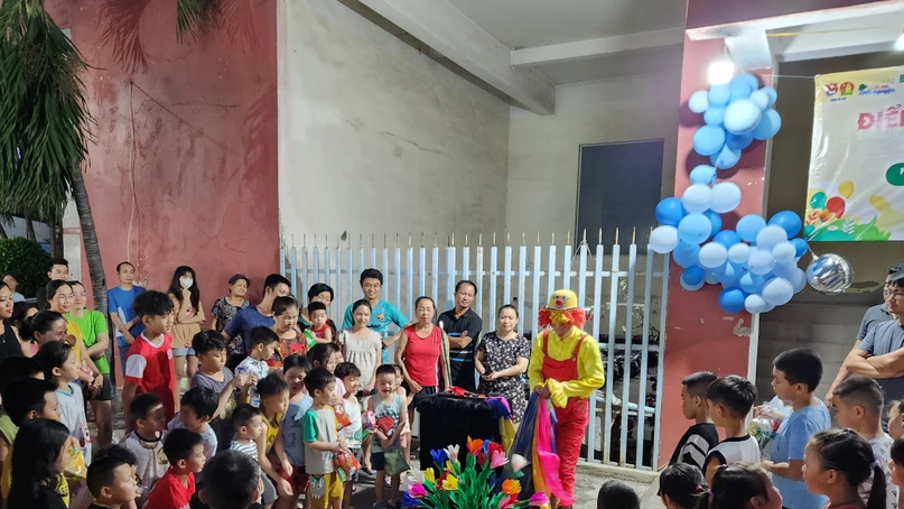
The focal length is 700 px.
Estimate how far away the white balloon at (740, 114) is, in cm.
537.1
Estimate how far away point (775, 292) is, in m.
5.31
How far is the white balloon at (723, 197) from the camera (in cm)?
548.8
